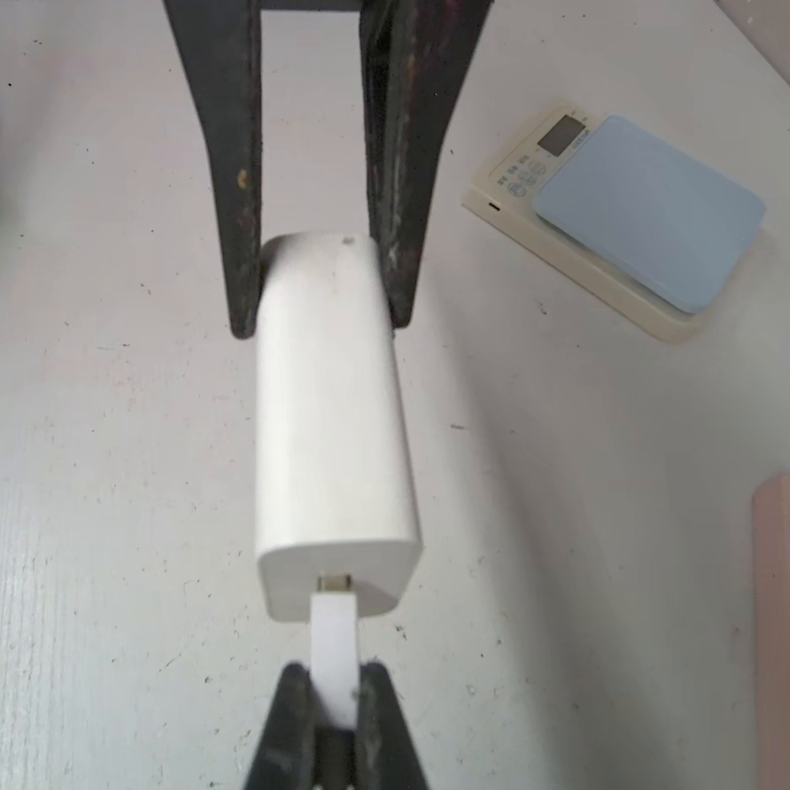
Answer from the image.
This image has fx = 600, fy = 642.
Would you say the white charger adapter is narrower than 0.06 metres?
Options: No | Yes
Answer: Yes
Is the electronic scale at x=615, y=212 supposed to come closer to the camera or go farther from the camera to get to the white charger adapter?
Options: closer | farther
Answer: closer
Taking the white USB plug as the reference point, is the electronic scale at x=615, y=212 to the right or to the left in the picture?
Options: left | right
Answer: right
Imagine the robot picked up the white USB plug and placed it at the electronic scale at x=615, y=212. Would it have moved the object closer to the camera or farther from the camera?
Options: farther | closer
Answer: farther
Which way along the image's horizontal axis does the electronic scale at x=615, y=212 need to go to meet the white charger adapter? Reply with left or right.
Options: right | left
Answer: left
